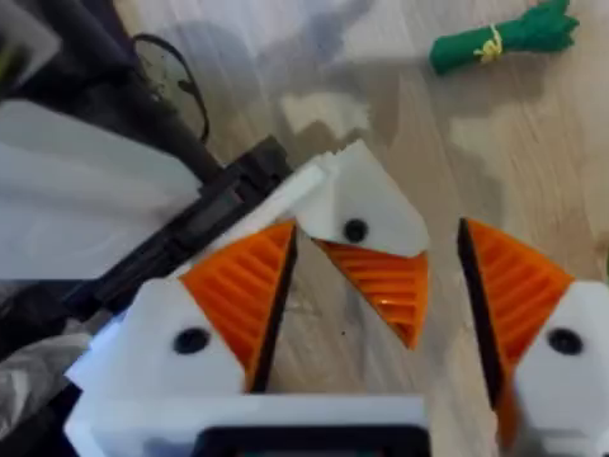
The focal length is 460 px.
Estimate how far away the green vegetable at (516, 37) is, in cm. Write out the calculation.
True size ≈ 9.9 cm
Edge pixels: (431, 67), (574, 18)
Size in the image = √((574 − 431)² + (67 − 18)²) = 151 px
Depth = focal length × true size / size in the image = 460 × 9.9 / 151 = 30.2 cm
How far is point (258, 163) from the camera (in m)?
0.198
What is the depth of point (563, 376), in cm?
10.4
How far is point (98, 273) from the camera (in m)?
0.186
